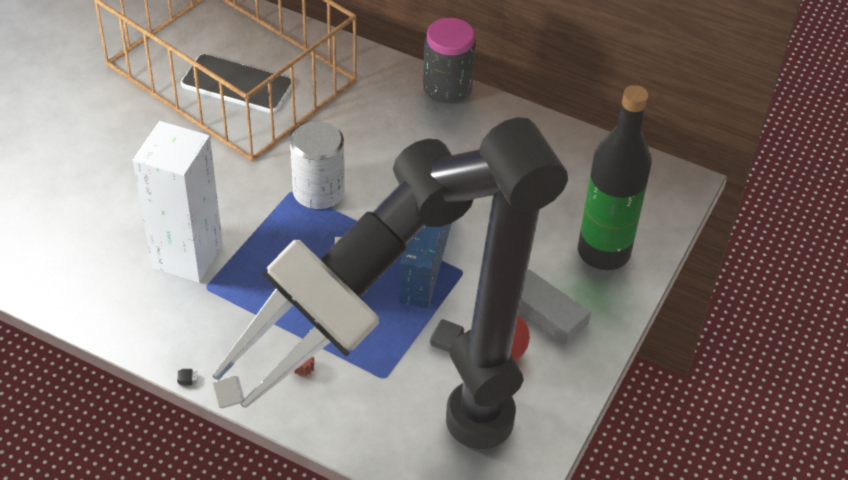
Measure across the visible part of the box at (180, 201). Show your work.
True size ≈ 9.9 cm
Edge pixels: (141, 206), (216, 197)
Size in the image = √((216 − 141)² + (206 − 197)²) = 76 px
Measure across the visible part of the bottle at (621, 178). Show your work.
True size ≈ 7.2 cm
Edge pixels: (591, 172), (646, 183)
Size in the image = √((646 − 591)² + (183 − 172)²) = 56 px
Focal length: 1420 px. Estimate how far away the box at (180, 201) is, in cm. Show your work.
Depth = focal length × true size / size in the image = 1420 × 9.9 / 76 = 185.0 cm
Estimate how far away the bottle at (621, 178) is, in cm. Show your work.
Depth = focal length × true size / size in the image = 1420 × 7.2 / 56 = 182.6 cm
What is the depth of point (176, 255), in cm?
189.4
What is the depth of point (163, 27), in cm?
225.2
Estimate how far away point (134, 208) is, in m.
2.01
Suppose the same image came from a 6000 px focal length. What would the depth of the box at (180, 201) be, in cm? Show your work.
Depth = focal length × true size / size in the image = 6000 × 9.9 / 76 = 781.6 cm
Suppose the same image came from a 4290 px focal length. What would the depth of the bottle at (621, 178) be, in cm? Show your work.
Depth = focal length × true size / size in the image = 4290 × 7.2 / 56 = 551.6 cm
